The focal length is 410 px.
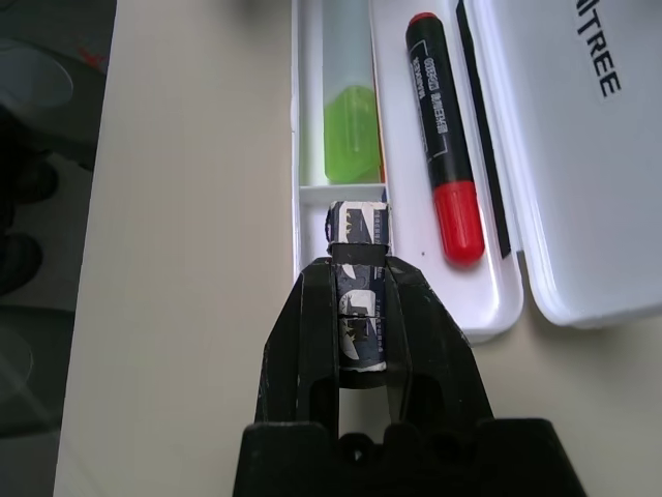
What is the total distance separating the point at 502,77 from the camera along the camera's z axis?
18.1 centimetres

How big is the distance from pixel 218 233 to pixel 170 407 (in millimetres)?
71

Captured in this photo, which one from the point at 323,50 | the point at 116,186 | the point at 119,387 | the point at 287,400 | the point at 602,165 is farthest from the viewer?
the point at 323,50

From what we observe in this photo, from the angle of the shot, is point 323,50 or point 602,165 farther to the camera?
point 323,50

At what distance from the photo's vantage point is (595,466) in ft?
0.485

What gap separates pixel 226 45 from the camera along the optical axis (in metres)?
0.208

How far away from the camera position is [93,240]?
0.171m

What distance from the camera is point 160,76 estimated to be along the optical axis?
0.200 meters

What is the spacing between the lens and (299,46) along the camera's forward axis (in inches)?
8.13

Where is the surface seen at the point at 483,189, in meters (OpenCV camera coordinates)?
(0.068, -0.025, 0.173)

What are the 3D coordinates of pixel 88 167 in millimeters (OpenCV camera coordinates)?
(-235, -80, 402)

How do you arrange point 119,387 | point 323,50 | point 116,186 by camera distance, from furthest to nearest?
point 323,50 → point 116,186 → point 119,387

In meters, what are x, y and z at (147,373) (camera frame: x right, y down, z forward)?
(-0.068, 0.048, 0.155)

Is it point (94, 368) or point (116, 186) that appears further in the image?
point (116, 186)

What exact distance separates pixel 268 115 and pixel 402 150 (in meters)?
0.066

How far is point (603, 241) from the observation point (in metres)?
0.127

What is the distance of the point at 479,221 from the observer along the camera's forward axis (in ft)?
0.543

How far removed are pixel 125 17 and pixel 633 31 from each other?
0.224 meters

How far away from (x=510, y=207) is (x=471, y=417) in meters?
0.116

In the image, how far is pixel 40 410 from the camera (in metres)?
0.287

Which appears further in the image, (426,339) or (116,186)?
(116,186)

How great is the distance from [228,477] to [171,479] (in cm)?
2.0

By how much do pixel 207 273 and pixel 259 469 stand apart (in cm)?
12.0
